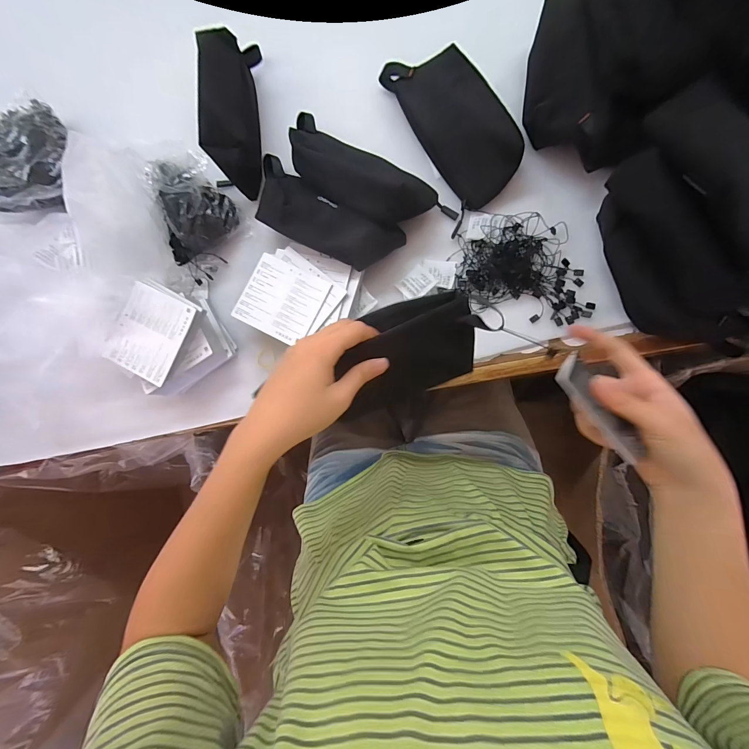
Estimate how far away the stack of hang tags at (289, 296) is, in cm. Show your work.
Edges: (252, 274), (327, 319)
Actual size ~ 11.0 cm
Size in the image = sqrt((327 - 252)**2 + (319 - 274)**2) = 87 px
Focal length ~ 340 px
Depth = focal length * actual size / size in the image = 340 * 11.0 / 87 = 43.0 cm
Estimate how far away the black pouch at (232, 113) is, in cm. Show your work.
Edges: (228, 29), (232, 184)
Actual size ~ 19.9 cm
Size in the image = sqrt((232 - 228)**2 + (184 - 29)**2) = 155 px
Depth = focal length * actual size / size in the image = 340 * 19.9 / 155 = 43.7 cm
